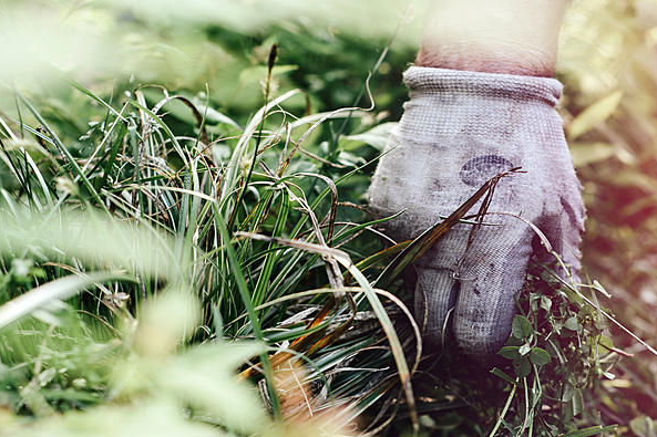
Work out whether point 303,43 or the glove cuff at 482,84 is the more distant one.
point 303,43
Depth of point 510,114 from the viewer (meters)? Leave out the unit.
0.506
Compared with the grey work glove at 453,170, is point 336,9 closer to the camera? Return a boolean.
False
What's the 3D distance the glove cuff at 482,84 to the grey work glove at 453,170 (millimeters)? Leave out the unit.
51
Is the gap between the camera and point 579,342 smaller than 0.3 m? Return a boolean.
False
